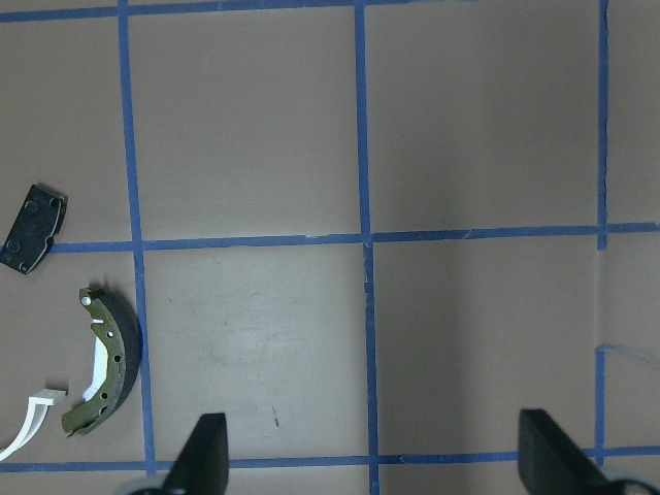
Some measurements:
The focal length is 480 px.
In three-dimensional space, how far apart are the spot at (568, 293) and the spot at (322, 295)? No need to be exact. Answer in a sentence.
That's roughly 26 centimeters.
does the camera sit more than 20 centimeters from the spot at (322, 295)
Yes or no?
Yes.
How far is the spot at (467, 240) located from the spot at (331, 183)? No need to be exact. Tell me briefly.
About 15 centimeters.
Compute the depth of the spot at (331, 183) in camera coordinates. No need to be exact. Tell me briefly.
Depth: 49 centimeters.
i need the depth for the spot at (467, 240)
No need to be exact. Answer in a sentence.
I'd say 49 centimeters.
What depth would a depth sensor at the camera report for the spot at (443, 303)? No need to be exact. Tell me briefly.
Close to 50 centimeters.
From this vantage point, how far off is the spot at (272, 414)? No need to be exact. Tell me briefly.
Close to 51 centimeters.
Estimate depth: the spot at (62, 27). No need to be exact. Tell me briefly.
Roughly 48 centimeters.
